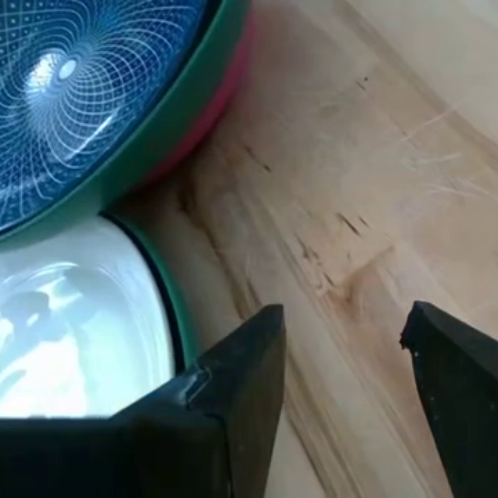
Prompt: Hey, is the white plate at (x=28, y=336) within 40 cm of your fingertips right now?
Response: yes

